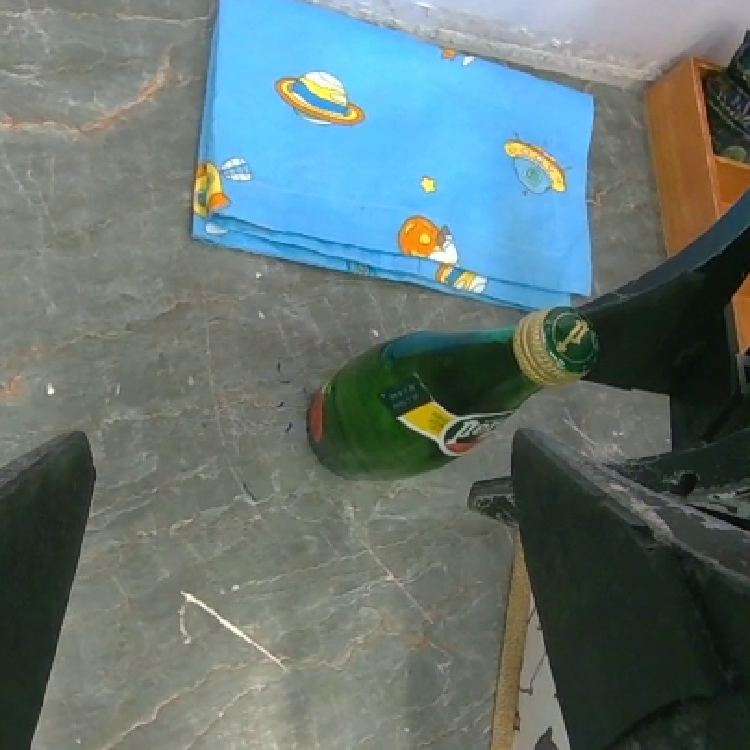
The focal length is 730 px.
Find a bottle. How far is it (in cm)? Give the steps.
Pixel: (419, 399)
Edges: (424, 332), (478, 442)
Span in pixels = √((478 - 424)² + (442 - 332)²) = 123 px
Real span ≈ 5.3 cm
Depth = focal length × real span / span in pixels = 730 × 5.3 / 123 = 31.5 cm
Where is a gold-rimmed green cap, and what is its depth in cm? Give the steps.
Pixel: (554, 343)
Edges: (516, 354), (596, 338)
Span in pixels = √((596 - 516)² + (354 - 338)²) = 82 px
Real span ≈ 2.8 cm
Depth = focal length × real span / span in pixels = 730 × 2.8 / 82 = 24.9 cm
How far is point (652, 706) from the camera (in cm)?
8.7
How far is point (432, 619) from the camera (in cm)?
40.8
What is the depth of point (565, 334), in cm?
25.3
